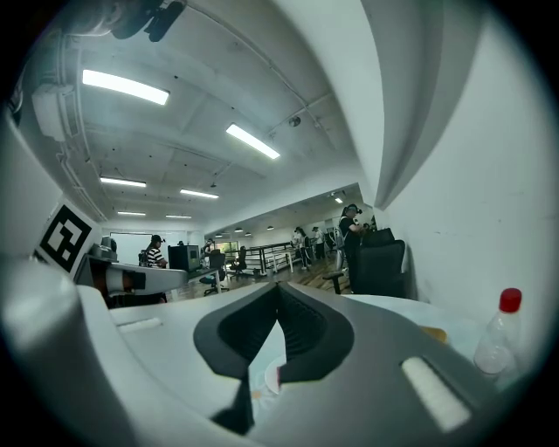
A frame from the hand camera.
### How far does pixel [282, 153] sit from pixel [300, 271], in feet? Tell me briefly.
It's about 11.8 feet.

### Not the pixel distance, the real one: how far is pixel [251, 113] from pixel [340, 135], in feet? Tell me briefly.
6.3 feet

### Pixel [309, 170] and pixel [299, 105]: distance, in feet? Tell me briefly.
Close to 6.0 feet.

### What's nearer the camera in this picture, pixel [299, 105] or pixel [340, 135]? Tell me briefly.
I'd say pixel [299, 105].

